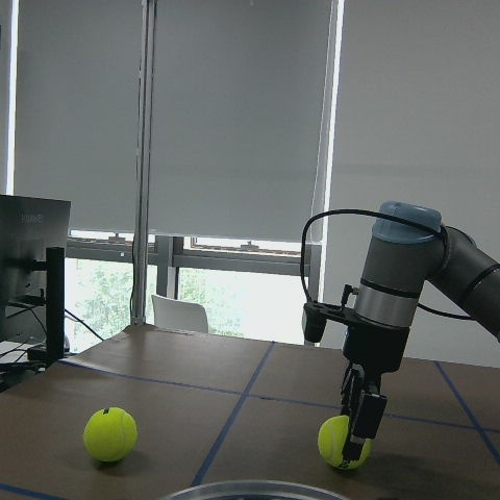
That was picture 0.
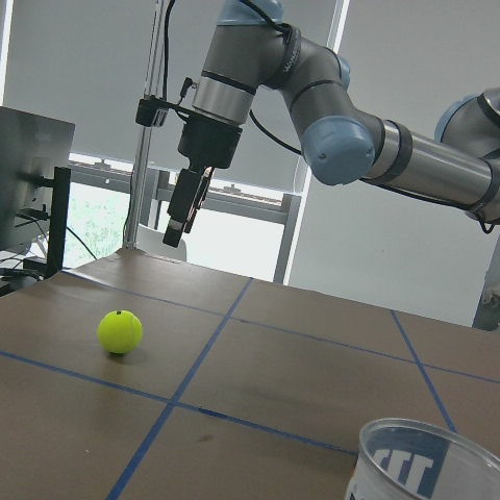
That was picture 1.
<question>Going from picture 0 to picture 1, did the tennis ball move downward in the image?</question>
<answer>no</answer>
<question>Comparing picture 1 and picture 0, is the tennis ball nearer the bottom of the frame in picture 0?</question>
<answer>yes</answer>
